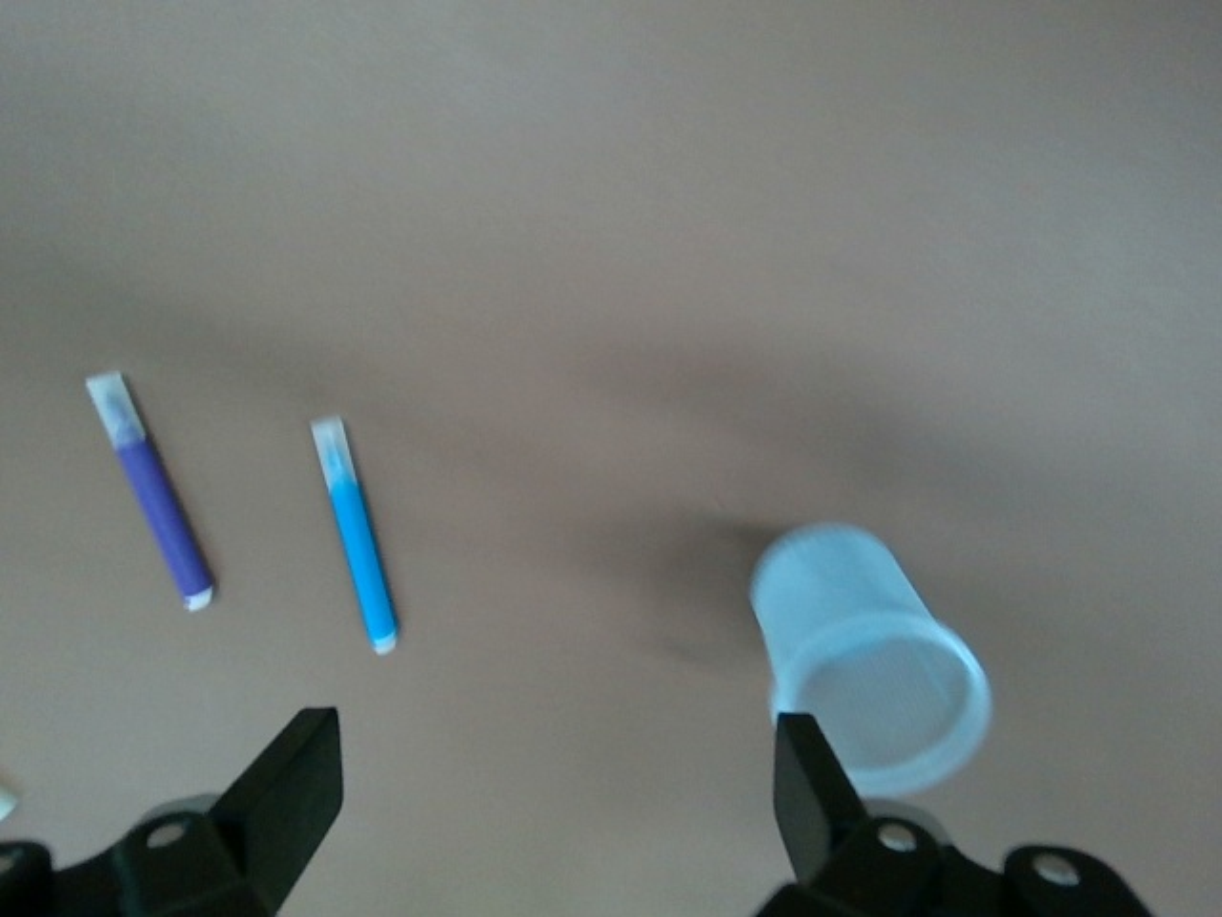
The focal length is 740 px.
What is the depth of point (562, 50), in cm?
31.8
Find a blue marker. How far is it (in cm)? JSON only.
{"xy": [329, 430], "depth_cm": 38.0}
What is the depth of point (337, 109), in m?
0.329
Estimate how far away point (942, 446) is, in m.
0.376
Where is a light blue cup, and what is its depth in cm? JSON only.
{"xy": [808, 581], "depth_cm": 35.6}
